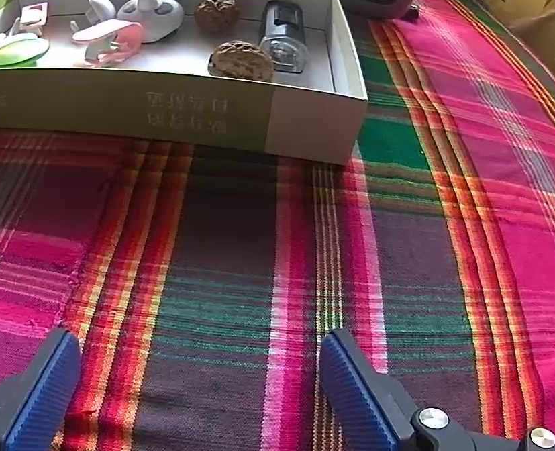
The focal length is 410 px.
The picture puts point (293, 271) at a depth of 14.4 centimetres.
The range from the camera to point (173, 7) is 22.9 centimetres.
A string stretched from point (258, 443) to point (335, 443) would measure 2.3 centimetres.
